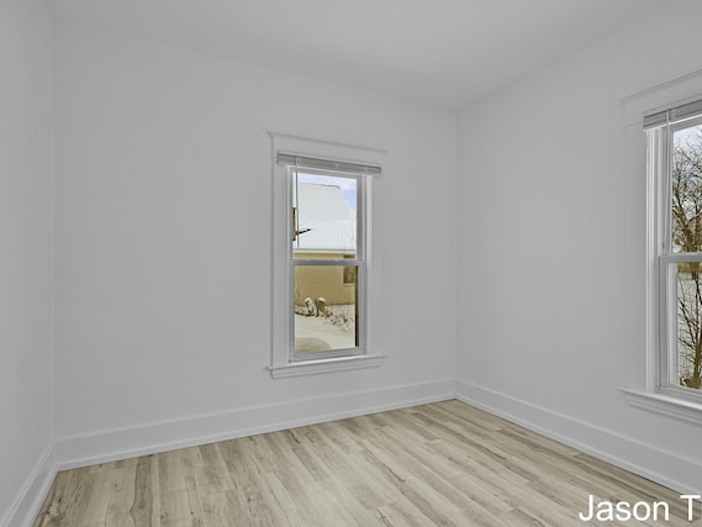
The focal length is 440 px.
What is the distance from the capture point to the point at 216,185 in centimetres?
320

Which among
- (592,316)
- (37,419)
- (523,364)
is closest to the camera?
(37,419)

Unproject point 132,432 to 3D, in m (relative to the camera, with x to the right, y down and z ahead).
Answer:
(-1.43, 1.11, 2.93)

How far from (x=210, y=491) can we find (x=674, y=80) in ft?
11.3

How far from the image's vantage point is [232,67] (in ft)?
10.7

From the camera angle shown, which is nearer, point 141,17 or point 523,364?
point 141,17

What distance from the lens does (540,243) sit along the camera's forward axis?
333 cm

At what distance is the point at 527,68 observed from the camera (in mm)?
3323

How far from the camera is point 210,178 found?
3183mm

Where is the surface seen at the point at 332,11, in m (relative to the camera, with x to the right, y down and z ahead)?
(-0.11, -1.52, 2.66)

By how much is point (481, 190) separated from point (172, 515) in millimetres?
3279

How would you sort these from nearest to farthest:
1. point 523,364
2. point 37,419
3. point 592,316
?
point 37,419 < point 592,316 < point 523,364

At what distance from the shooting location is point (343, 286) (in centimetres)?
380

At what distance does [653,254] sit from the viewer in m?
2.58

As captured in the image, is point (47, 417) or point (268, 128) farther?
point (268, 128)

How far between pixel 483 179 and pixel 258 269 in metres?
2.11

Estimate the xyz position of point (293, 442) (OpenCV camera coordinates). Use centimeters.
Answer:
(-41, 126, 313)

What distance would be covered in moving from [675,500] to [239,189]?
327cm

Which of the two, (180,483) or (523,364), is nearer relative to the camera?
(180,483)

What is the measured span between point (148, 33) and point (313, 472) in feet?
9.82

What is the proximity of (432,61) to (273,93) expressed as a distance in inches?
48.3

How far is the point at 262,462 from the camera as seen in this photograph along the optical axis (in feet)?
9.25

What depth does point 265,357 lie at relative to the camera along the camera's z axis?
336cm
